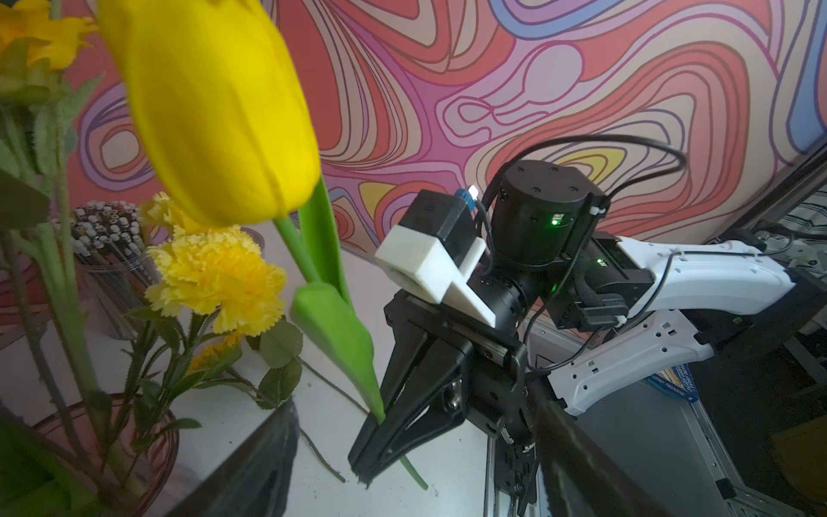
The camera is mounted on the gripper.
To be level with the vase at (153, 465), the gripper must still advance 0.066 m.
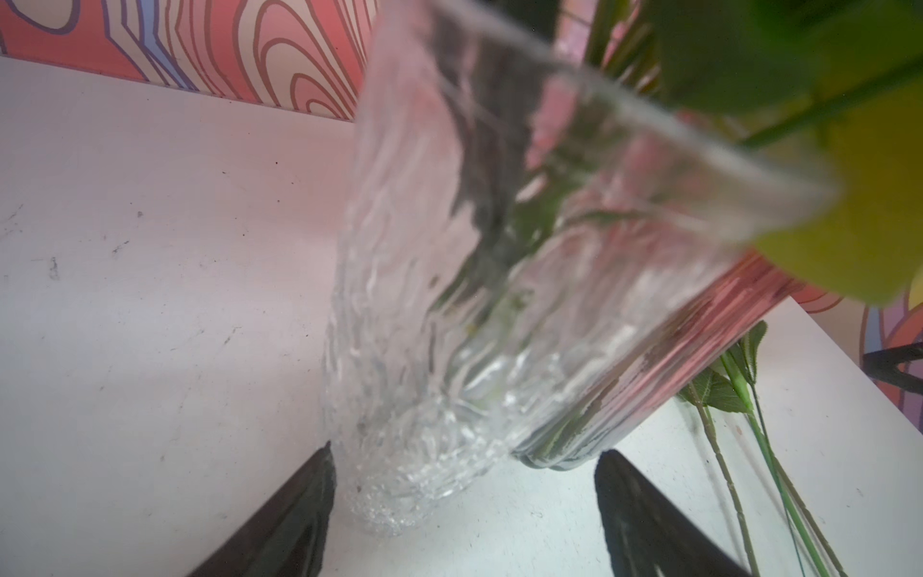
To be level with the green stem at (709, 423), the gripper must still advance 0.131 m.
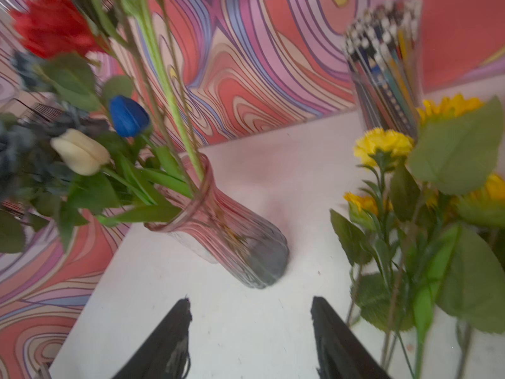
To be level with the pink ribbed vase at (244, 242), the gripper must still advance 0.175 m.
